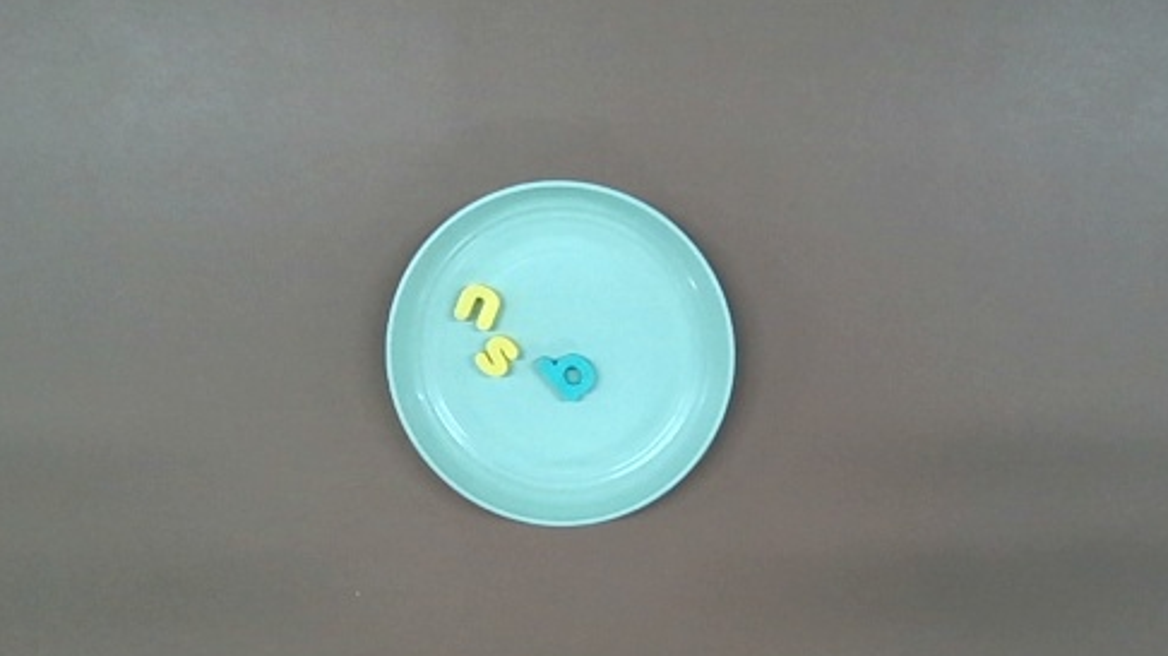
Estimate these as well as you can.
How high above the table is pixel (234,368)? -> 0.0 inches
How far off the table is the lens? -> 21.7 inches
